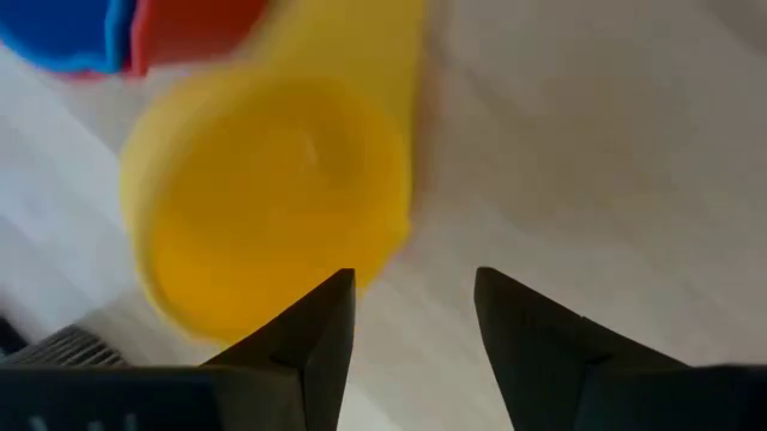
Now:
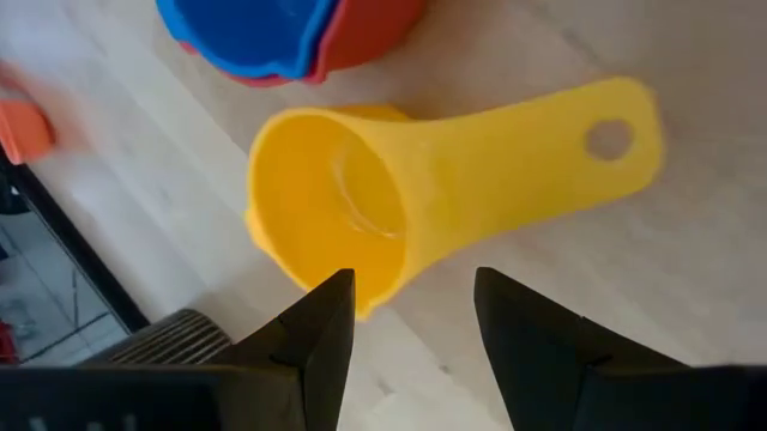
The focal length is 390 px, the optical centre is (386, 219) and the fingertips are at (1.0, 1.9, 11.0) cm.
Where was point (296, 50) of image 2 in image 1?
[103, 38]
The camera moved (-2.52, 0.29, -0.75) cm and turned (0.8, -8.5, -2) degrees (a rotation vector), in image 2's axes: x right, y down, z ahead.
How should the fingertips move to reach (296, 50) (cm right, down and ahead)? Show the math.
Match in image 1: (103, 38)
Lens distortion: small
Without the rotation = (103, 38) rotated by (-0.8, 8.5, 2) degrees = (190, 52)
Parallax in x = 190 − 296 = -106 px
Pixels from centre = 190 − 386 = -196 px
Depth = (focal length × move right − pixels from centre × move ahead) / parallax = (390 × (-2.52) − (-196) × (-0.75)) / (-106) = (-982.8 − 147) / (-106) = -1129.8 / (-106) = 10.7 cm
Right of the camera = (x − centre x) × depth / focal length = (296 − 386) × 10.7 / 390 = -2.5 cm
Down from the camera = (y − centre y) × depth / focal length = (50 − 219) × 10.7 / 390 = -4.6 cm
From the fingertips = (right, down, depth) − fingertips = (-2.5, -4.6, 10.7) − (1.0, 1.9, 11.0) = (-3.5, -6.5, -0.3) cm
Between the fingers? no
